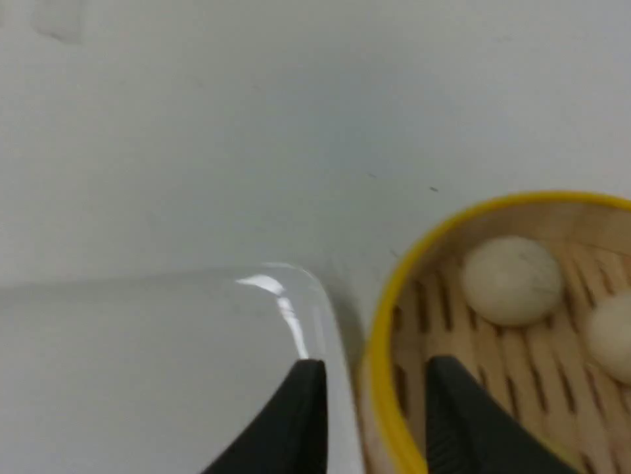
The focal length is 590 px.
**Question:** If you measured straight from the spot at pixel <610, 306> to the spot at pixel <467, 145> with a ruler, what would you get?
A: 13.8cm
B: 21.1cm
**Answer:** B

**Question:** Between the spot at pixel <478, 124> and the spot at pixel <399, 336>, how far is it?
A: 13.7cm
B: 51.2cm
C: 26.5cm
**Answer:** C

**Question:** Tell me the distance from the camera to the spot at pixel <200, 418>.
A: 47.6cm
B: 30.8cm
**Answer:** B

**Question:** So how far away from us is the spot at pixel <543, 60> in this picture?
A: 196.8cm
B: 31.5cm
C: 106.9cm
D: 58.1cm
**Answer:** D

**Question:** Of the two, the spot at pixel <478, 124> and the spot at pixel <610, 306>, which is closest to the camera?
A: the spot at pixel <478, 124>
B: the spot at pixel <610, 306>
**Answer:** B

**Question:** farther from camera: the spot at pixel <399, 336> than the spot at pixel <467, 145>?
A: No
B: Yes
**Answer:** A

